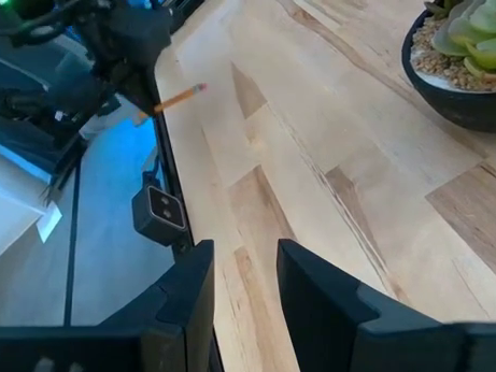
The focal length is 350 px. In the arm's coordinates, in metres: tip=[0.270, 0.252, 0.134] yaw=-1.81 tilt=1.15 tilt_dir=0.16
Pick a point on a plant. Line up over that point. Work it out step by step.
Plant: pixel (495, 31)
Going straight down, the gripper lands at: (401, 340)
Error right in the picture: about 0.100 m
Error up in the picture: about 0.108 m
Picture right, in the arm's axes = (cos(yaw), sin(yaw)) = (cos(-1.81), sin(-1.81)) = (-0.237, -0.972)
Picture up, in the arm's axes = (-sin(yaw), cos(yaw)) = (0.972, -0.237)
Move = error right * picture right + error up * picture up = 0.100 * (-0.237, -0.972) + 0.108 * (0.972, -0.237) = (0.081, -0.123) m
New position = tip + move = (0.270, 0.252) + (0.081, -0.123) = (0.351, 0.129) m
Length of the move = sqrt(0.081^2 + (-0.123)^2) = 0.147 m
Lined up already (within 0.02 m)? 0.147 >= 0.02, so no
